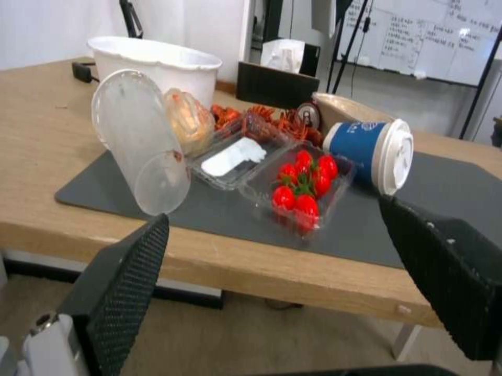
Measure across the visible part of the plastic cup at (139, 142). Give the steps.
True size ≈ 6.4 cm
Opposite edges: (112, 153), (172, 131)
Apparent size = √((172 − 112)² + (153 − 131)²) = 64 px
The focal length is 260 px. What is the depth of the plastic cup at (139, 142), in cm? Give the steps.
Distance from the camera = focal length × true size ÷ apparent size = 260 × 6.4 ÷ 64 = 26.0 cm
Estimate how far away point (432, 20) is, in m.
2.262
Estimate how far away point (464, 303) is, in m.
0.070
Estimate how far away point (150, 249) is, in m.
0.099
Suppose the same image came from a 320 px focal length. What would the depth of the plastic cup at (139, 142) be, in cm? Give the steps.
Distance from the camera = focal length × true size ÷ apparent size = 320 × 6.4 ÷ 64 = 32.0 cm
